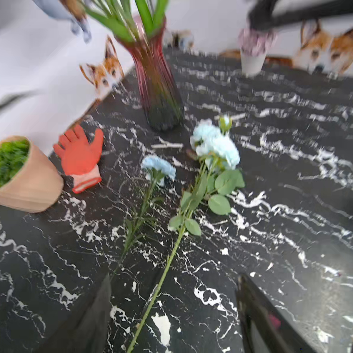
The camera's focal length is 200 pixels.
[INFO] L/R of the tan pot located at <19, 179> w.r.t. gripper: left
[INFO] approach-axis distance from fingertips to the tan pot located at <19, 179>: 0.259 metres
